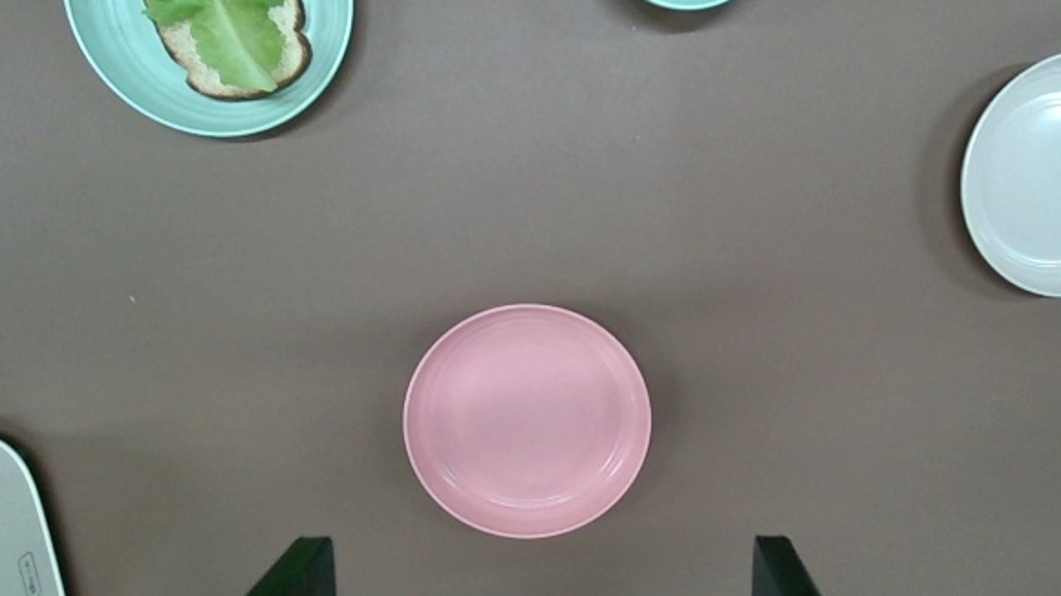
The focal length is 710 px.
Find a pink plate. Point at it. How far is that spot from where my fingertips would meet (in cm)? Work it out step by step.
Where the fingertips would meet: at (546, 552), depth: about 16.4 cm
Pink plate: at (527, 417), depth: about 59.0 cm
Forward = object depth - fingertip depth = 59.0 - 16.4 = 42.6 cm
Right of the fingertips: about -4.2 cm
Down from the fingertips: about 4.9 cm
Distance = sqrt(forward^2 + right^2 + down^2) = sqrt(42.6^2 + (-4.2)^2 + 4.9^2) = 43.1 cm
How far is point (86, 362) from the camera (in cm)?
56.3
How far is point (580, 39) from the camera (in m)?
0.541
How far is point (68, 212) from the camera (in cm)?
54.2
